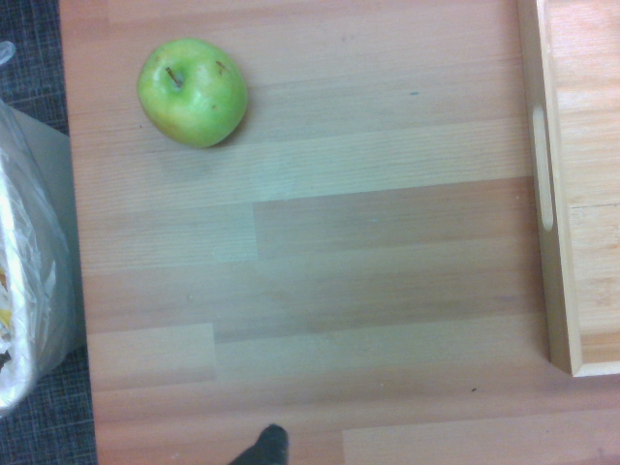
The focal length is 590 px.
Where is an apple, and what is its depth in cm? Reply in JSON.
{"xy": [192, 91], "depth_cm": 36.9}
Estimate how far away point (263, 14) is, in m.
0.423
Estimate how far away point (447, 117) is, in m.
0.418
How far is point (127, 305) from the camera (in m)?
0.416
